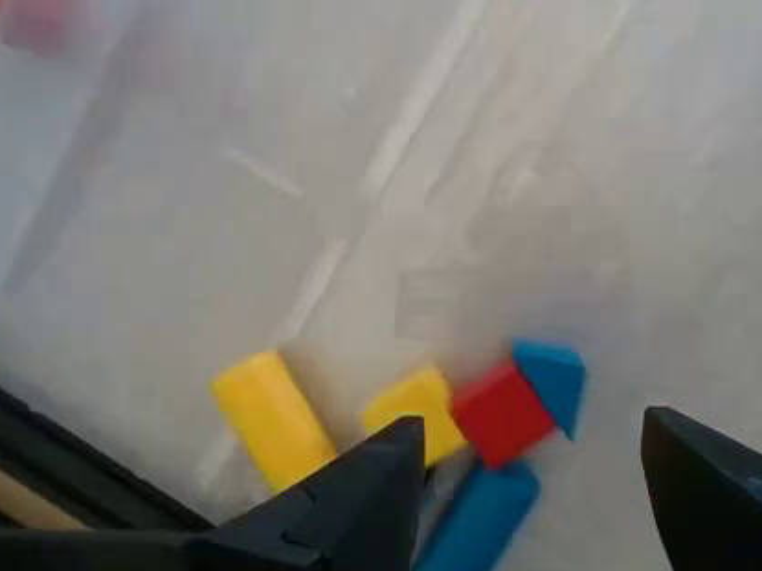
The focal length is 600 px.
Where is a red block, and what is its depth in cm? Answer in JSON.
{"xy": [500, 414], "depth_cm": 21.3}
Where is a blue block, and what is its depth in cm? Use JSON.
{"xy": [487, 507], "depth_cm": 22.4}
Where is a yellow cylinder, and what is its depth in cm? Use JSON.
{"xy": [263, 404], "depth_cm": 22.5}
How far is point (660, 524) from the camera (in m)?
0.097
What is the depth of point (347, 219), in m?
0.237
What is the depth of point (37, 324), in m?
0.255
